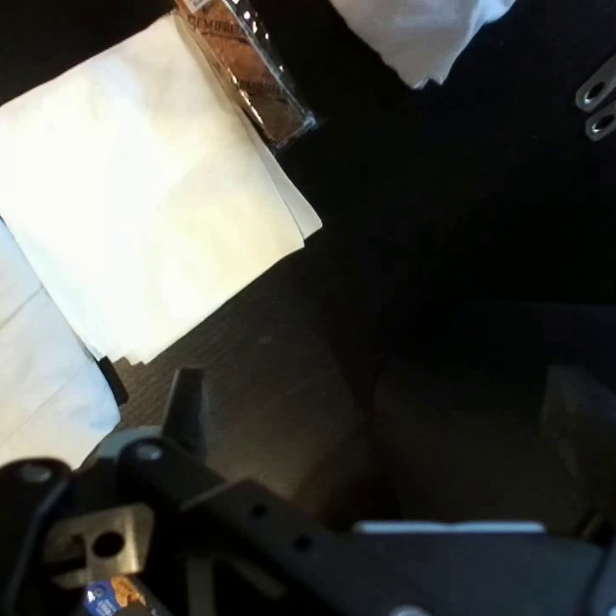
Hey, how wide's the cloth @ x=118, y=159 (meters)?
0.165
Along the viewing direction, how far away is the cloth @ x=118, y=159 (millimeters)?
401
